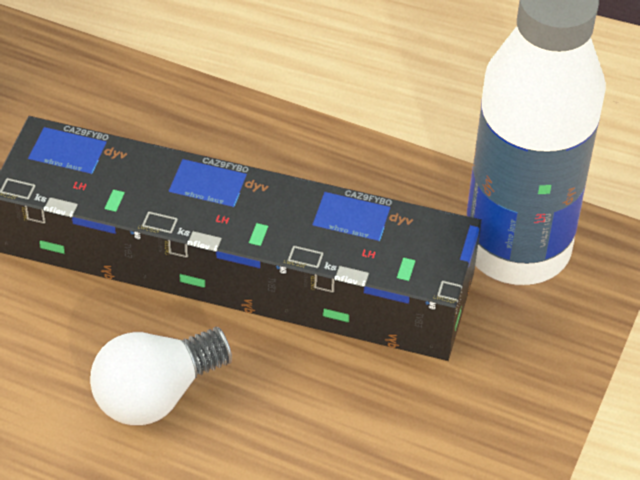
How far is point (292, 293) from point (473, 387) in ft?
0.280

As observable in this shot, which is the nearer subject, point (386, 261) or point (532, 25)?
point (532, 25)

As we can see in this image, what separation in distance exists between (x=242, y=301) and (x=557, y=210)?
13.9 cm

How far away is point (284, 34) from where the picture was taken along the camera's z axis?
2.969ft

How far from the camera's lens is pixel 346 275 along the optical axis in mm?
764

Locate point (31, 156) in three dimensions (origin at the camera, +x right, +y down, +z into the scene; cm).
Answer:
(-12.4, -3.6, 80.0)

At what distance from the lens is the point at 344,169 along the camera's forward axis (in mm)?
852

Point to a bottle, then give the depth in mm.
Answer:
[536,141], 740 mm

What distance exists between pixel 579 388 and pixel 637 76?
0.186m

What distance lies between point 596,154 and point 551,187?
106 millimetres

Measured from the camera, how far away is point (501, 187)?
0.769 meters

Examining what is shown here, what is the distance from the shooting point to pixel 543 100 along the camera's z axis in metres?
0.727

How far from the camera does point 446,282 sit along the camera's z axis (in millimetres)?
763

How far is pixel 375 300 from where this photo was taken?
76.7 cm

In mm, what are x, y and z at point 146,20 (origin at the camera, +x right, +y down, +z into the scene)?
(-85, -107, 909)

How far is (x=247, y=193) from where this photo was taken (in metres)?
0.790

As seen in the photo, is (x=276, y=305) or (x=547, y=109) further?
(x=276, y=305)

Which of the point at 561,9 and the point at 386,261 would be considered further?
the point at 386,261
